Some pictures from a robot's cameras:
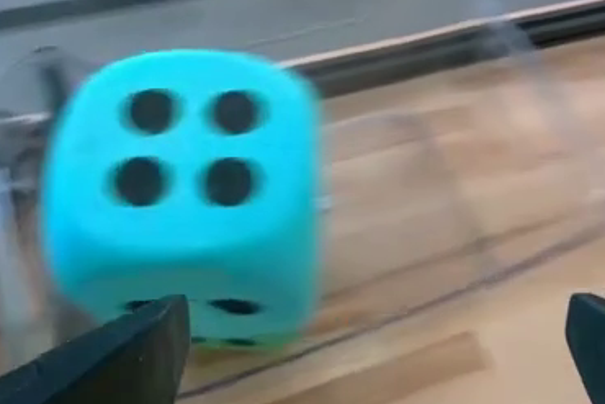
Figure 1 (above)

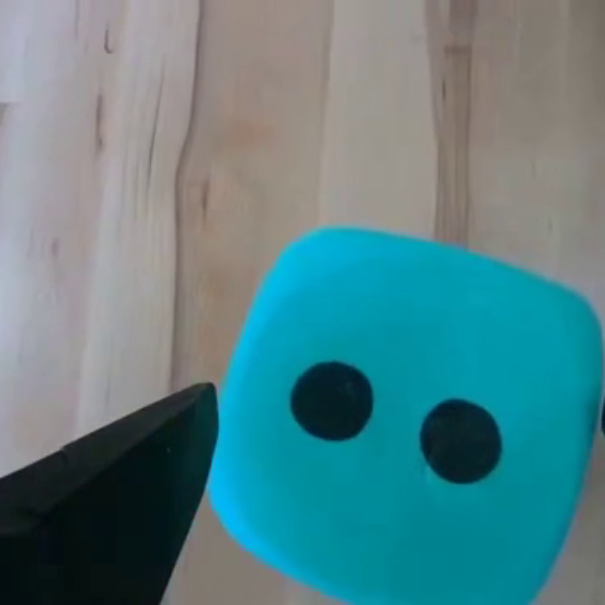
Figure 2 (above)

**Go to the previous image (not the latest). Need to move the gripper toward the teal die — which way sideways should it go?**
Left

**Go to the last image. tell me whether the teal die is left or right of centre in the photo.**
Right

